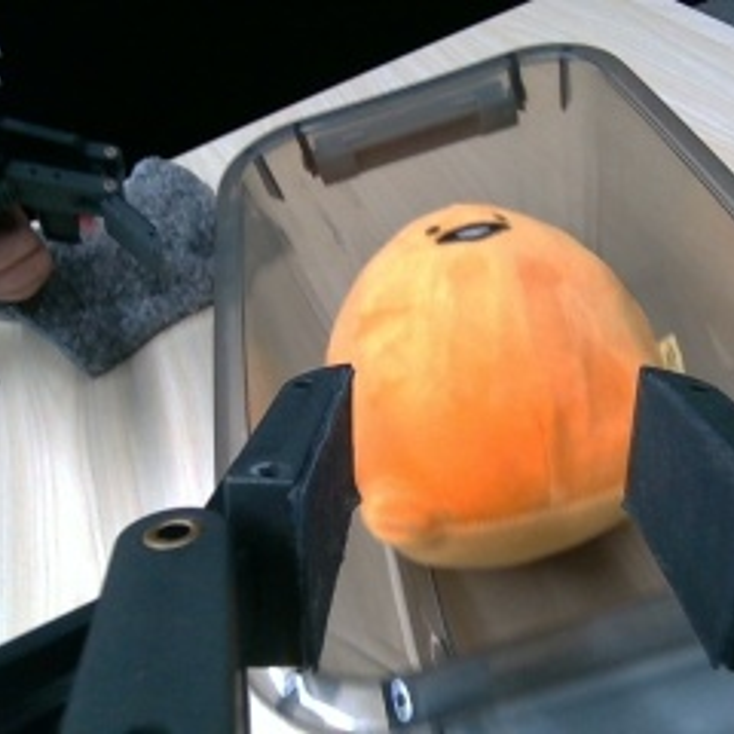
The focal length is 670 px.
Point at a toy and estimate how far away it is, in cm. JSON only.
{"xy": [490, 365], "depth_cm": 20.6}
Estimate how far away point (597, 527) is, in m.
0.219
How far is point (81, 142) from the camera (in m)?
0.328
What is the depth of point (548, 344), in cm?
20.9
